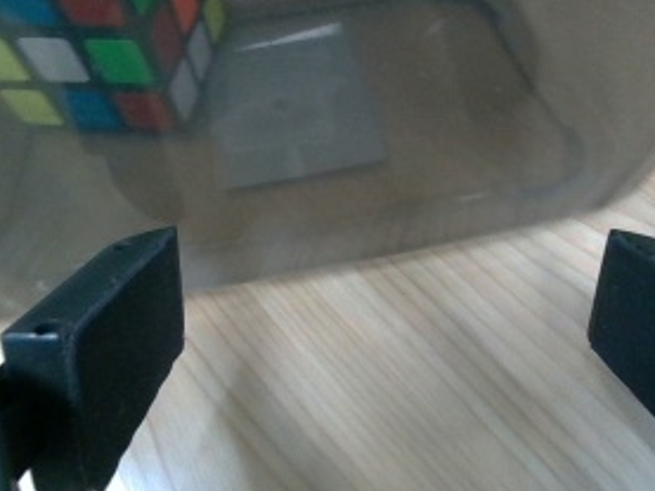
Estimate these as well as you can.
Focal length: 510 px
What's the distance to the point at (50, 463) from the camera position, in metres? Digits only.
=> 0.065
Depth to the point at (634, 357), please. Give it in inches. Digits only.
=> 3.2
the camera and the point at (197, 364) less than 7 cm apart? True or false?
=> false
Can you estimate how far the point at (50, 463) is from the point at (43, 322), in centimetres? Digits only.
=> 1.8
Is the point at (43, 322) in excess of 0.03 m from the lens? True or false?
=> true
